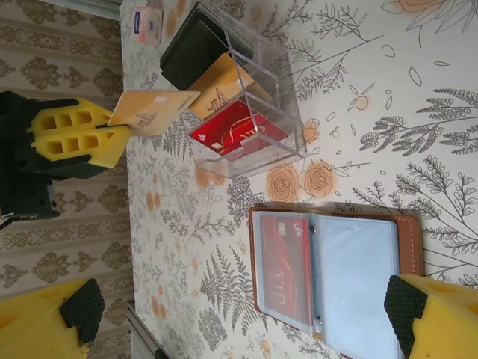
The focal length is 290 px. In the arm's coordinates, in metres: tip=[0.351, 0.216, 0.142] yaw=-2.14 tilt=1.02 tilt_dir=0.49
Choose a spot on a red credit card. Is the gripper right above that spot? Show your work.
Red credit card: at (226, 129)
Going straight down, the gripper lands at: (420, 238)
Gap right in the image ≈ -0.142 m
Gap up in the image ≈ 0.080 m
Image right, in the arm's axes = (cos(yaw), sin(yaw)) = (cos(-2.14), sin(-2.14)) = (-0.539, -0.842)
Image up, in the arm's axes = (-sin(yaw), cos(yaw)) = (0.842, -0.539)
Move = gap right × image right + gap up × image up = -0.142 × (-0.539, -0.842) + 0.080 × (0.842, -0.539) = (0.144, 0.076) m
Target = tip + move = (0.351, 0.216) + (0.144, 0.076) = (0.495, 0.292) m
Distance to move = √(0.144² + 0.076²) = 0.163 m
Lined up (within 0.02 m)? 0.163 ≥ 0.02, so no
